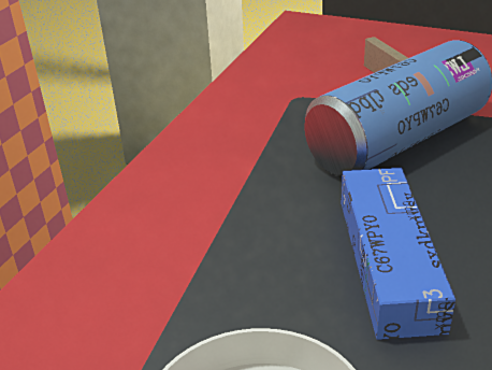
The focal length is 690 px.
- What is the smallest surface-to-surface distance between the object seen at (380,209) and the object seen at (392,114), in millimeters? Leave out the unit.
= 11
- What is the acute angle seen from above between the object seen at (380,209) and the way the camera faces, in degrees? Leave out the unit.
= 1
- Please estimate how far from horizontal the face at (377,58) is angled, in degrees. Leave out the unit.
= 90
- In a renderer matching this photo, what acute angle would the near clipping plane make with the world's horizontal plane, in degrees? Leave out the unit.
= 57
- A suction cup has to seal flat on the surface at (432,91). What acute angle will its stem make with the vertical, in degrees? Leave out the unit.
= 52
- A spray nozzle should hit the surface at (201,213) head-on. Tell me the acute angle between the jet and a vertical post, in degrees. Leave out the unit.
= 0
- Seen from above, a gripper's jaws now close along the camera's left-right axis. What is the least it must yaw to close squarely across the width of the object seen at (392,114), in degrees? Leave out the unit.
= 52
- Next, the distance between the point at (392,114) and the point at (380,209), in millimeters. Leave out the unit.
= 76
